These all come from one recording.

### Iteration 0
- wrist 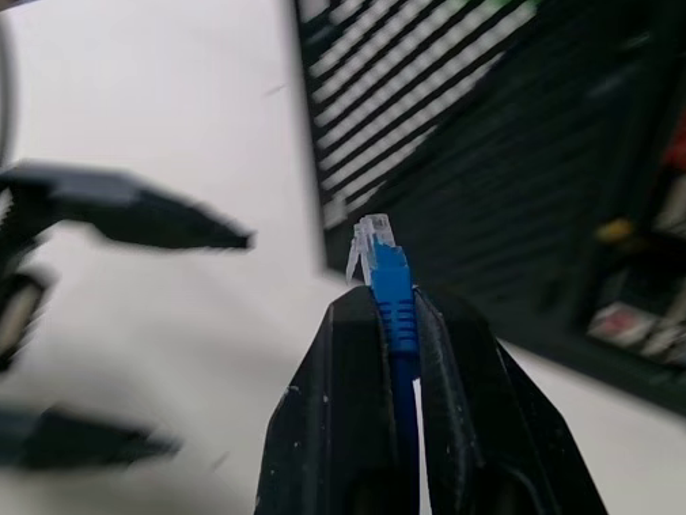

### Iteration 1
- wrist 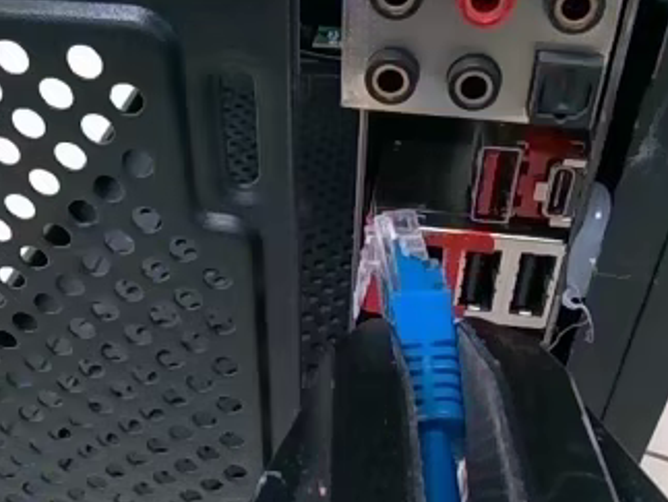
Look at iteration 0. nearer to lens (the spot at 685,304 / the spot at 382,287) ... The spot at 382,287
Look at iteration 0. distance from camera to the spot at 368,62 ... 0.179 m
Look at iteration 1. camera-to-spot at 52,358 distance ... 0.155 m
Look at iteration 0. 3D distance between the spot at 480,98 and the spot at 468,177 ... 0.030 m
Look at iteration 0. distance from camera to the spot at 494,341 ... 0.075 m
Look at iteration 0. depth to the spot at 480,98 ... 0.166 m
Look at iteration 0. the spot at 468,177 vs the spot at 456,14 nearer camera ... The spot at 456,14
